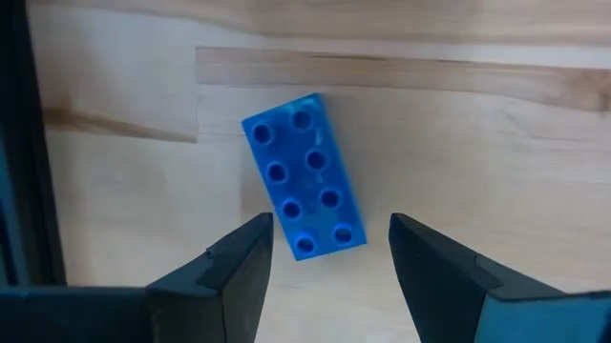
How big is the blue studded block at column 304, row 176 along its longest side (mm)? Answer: It's about 62 mm long.
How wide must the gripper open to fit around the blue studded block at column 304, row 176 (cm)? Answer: 3.1 cm
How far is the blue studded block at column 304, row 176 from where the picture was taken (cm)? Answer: The camera is 12.0 cm from the blue studded block at column 304, row 176.
